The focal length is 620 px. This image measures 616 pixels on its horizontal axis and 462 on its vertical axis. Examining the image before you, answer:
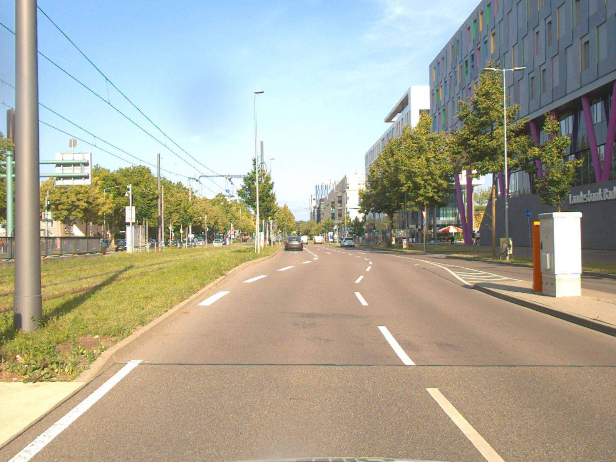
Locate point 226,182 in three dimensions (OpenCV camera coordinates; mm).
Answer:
(-8061, -4607, 61543)

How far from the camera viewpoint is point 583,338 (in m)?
9.05

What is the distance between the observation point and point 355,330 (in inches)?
382

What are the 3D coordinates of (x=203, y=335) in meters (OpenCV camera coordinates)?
(-1.54, 1.47, 9.21)

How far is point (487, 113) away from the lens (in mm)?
38113

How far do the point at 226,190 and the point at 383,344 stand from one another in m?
53.8

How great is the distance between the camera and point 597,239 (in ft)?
156

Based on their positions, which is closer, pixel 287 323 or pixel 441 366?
pixel 441 366

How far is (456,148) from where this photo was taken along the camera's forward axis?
39.9m

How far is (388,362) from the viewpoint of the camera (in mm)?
7363

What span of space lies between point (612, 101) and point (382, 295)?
3744 cm

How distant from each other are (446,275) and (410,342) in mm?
13786

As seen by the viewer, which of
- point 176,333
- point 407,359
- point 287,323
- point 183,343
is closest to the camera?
point 407,359

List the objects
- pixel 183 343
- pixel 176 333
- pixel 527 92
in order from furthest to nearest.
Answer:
pixel 527 92 > pixel 176 333 > pixel 183 343

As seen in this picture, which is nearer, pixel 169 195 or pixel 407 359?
pixel 407 359

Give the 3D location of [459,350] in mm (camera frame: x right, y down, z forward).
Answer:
(1972, 1486, 8070)

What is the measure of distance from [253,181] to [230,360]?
37.8m

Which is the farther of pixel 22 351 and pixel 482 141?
pixel 482 141

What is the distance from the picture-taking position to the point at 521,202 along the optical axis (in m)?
62.5

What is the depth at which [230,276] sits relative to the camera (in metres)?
20.6

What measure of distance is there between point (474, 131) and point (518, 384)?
34.4m

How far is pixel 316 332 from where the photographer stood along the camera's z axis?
31.1 feet

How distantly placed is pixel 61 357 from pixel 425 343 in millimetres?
4680
